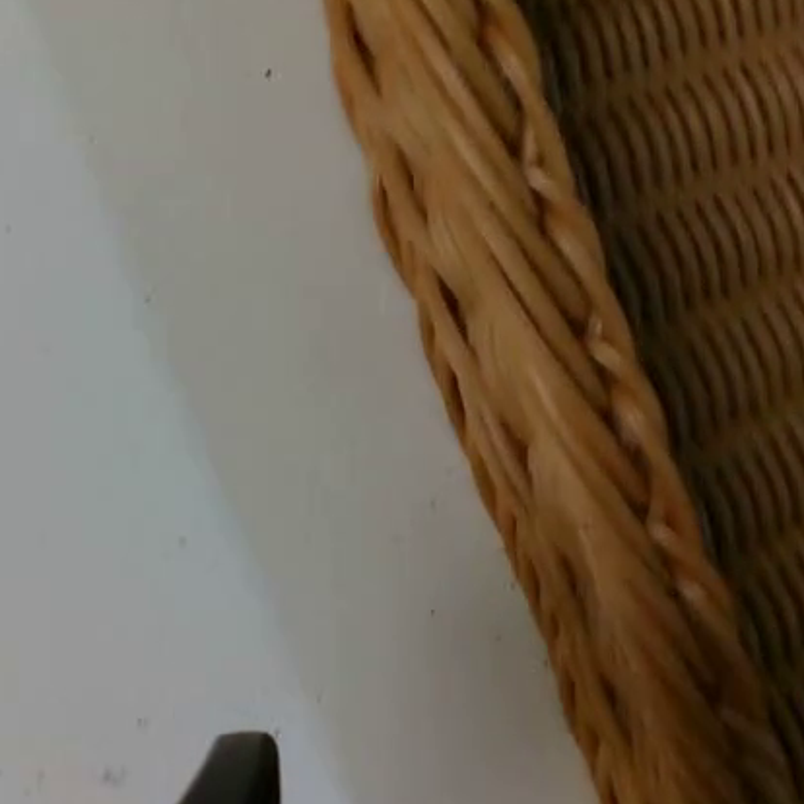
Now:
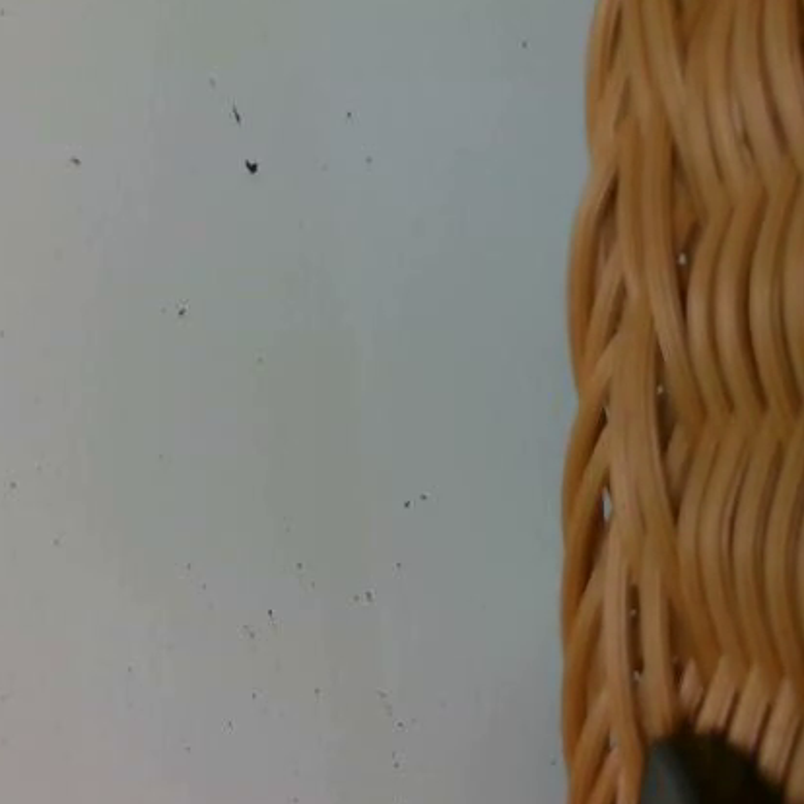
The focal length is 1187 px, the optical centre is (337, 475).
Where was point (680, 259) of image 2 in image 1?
moved
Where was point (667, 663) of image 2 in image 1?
moved
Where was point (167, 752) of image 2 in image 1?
[408, 543]
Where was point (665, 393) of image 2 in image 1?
moved
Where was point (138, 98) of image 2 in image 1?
out of view
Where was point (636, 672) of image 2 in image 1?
moved
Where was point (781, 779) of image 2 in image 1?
on the gripper
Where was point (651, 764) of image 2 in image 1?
on the gripper
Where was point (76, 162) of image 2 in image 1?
out of view
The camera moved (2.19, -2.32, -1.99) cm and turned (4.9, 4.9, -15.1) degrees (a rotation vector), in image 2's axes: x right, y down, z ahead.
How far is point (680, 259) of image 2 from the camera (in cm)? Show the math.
In image 1: it moved, so can't triangulate
Estimated depth: about 11.3 cm
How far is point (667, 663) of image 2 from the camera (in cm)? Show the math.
In image 1: it moved, so can't triangulate
Estimated depth: about 11.4 cm
